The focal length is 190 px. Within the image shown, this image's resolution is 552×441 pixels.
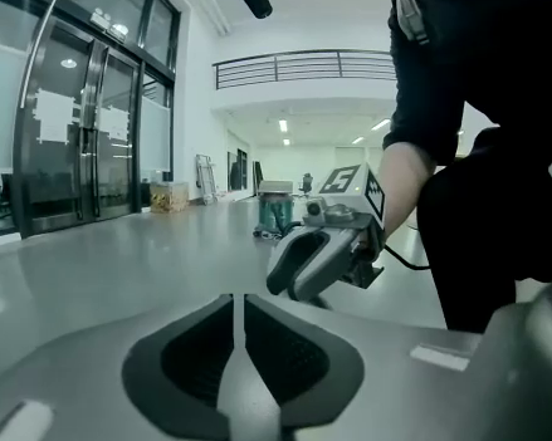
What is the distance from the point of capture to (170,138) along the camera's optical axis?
2940 mm

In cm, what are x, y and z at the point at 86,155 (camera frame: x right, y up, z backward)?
(-214.6, 73.1, -142.7)

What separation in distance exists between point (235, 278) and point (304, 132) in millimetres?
6239

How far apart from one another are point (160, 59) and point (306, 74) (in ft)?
9.94

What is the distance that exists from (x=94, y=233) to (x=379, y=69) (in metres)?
5.70

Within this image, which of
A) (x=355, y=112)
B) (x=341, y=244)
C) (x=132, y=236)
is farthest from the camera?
(x=355, y=112)

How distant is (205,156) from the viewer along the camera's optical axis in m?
3.61

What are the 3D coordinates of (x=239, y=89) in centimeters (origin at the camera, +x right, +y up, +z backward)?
(-73.8, 300.1, -370.9)

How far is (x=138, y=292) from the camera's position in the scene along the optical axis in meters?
0.68

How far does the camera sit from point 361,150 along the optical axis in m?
6.32

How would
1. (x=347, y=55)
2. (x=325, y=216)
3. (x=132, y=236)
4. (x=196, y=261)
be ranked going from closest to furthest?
(x=325, y=216) → (x=196, y=261) → (x=132, y=236) → (x=347, y=55)

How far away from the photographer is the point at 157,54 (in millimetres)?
2215

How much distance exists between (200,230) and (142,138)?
1962mm

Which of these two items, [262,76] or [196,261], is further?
[262,76]

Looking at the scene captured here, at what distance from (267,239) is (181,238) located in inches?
28.78

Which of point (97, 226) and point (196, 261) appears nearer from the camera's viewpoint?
point (196, 261)

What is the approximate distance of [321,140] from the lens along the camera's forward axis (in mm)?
6356

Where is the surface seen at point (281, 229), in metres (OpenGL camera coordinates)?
(0.041, -0.070, -1.515)

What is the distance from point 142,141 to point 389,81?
5032 mm

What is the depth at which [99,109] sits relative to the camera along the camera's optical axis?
146.6 cm

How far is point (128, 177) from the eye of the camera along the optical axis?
2142 mm

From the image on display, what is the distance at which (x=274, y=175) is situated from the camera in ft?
22.82

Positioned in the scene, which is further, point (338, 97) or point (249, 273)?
point (338, 97)
